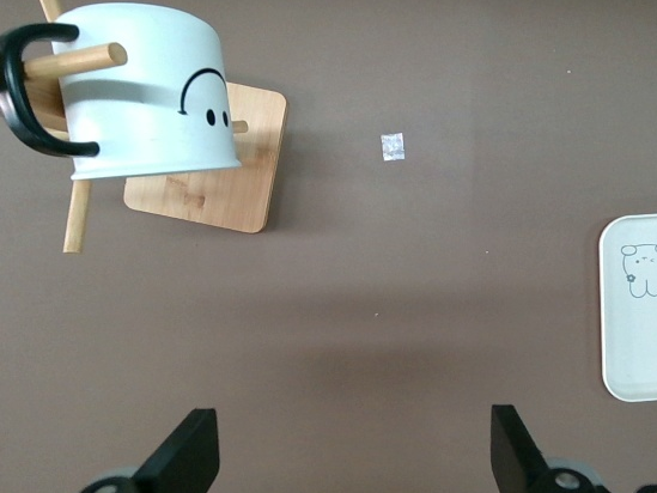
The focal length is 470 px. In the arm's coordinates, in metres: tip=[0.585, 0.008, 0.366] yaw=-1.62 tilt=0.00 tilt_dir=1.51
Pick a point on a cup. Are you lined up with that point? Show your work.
Cup: pixel (145, 98)
Going straight down, the gripper lands at: (379, 267)
Error right in the picture ≈ -0.114 m
Error up in the picture ≈ 0.133 m
Picture right, in the arm's axes = (cos(yaw), sin(yaw)) = (cos(-1.62), sin(-1.62)) = (-0.049, -0.999)
Picture up, in the arm's axes = (-sin(yaw), cos(yaw)) = (0.999, -0.049)
Move = error right × picture right + error up × picture up = -0.114 × (-0.049, -0.999) + 0.133 × (0.999, -0.049) = (0.138, 0.107) m
New position = tip + move = (0.585, 0.008) + (0.138, 0.107) = (0.723, 0.115) m
Length of the move = √(0.138² + 0.107²) = 0.175 m
Lined up (within 0.02 m)? 0.175 ≥ 0.02, so no
